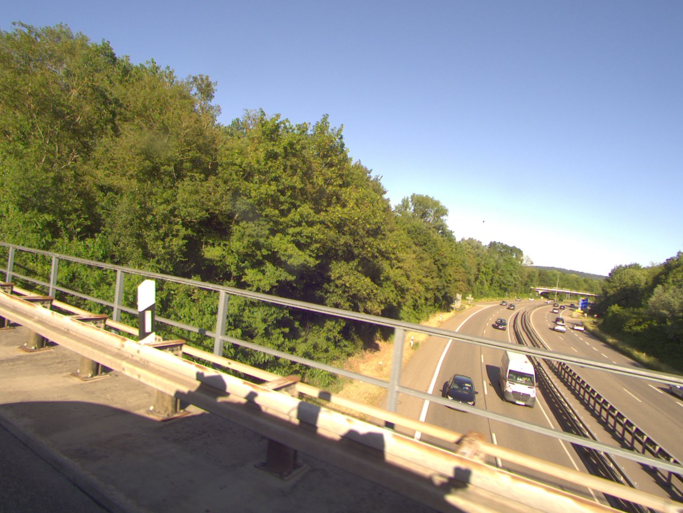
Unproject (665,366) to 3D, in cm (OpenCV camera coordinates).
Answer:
(3676, 1199, 4740)

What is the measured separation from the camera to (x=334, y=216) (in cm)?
2418

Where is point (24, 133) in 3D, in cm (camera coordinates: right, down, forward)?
(-1208, -451, 1620)

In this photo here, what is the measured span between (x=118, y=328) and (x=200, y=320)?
2659 mm

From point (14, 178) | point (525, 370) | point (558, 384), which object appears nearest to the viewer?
point (14, 178)

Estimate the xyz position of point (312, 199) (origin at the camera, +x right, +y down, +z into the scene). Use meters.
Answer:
(-1.77, -3.29, 25.68)

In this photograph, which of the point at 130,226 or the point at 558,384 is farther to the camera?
the point at 558,384

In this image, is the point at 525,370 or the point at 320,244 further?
the point at 525,370

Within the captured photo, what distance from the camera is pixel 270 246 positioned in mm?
18848

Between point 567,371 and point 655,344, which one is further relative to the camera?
point 655,344

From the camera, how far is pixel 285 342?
2095 centimetres

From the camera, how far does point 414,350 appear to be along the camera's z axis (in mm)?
41175

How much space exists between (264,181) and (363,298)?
9754mm

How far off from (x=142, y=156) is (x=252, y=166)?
5.35 meters

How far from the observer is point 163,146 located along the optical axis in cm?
1863

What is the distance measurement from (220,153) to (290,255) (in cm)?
523

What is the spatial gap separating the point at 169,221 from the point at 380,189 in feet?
83.6

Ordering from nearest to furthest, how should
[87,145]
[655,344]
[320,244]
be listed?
[87,145] < [320,244] < [655,344]

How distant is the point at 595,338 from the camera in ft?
251

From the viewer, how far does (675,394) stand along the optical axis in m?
37.6

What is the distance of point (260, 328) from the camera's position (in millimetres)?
19110

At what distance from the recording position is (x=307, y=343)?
84.6ft

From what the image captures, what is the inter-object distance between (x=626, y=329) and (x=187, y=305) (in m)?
86.2
